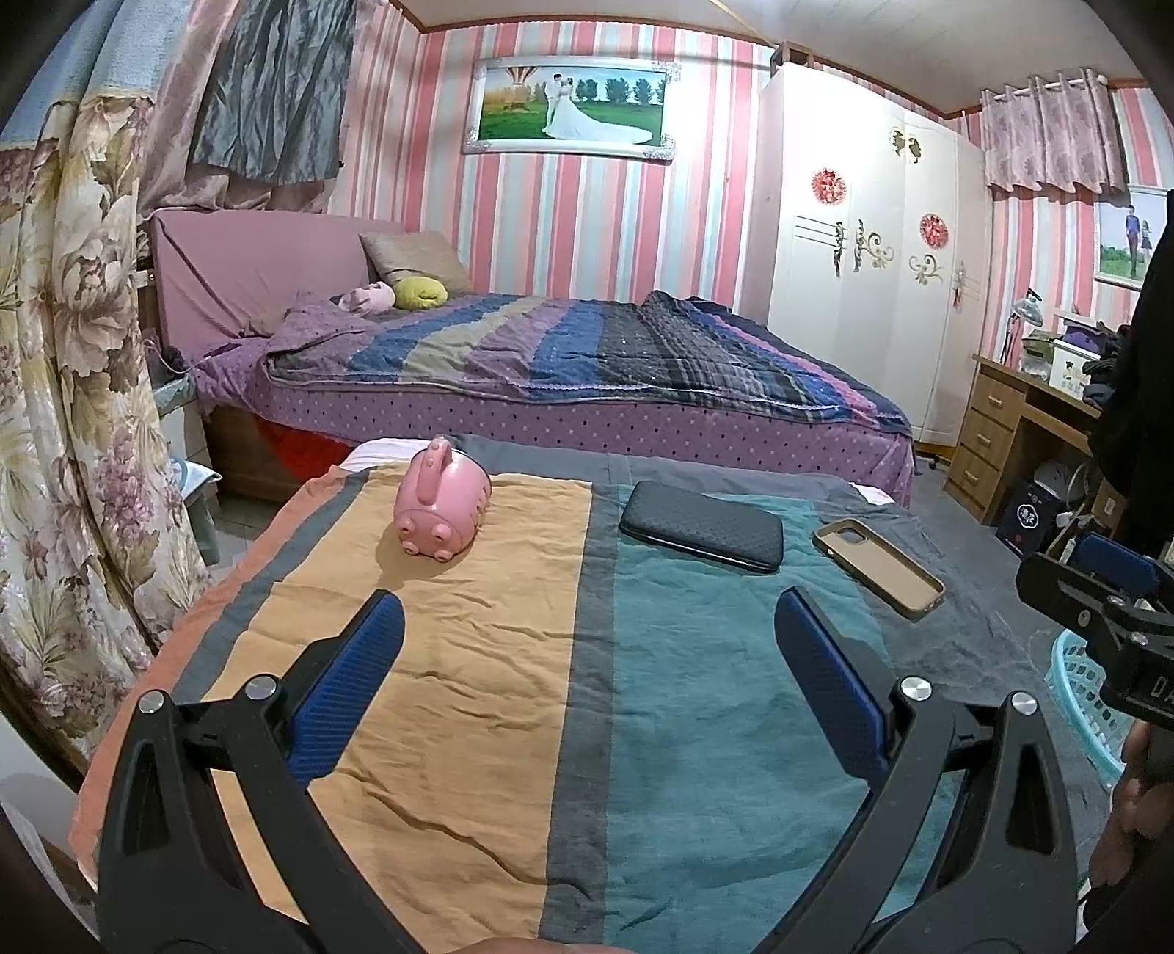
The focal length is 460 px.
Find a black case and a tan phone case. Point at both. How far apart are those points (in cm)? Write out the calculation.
Black case: at (727, 531), depth: about 40.7 cm
Tan phone case: at (853, 544), depth: about 41.7 cm
Difference across the image: about 15.3 cm
Depth difference = 41.7 - 40.7 = 1.0 cm
Distance = sqrt(difference across the image^2 + depth difference^2) = sqrt(15.3^2 + 1.0^2) = 15.3 cm
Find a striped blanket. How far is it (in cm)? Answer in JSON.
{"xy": [666, 349], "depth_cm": 115.8}
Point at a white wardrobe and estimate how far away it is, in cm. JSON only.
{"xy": [870, 223], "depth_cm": 187.1}
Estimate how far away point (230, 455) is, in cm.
111.7
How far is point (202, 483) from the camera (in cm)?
49.5
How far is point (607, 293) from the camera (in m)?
2.761
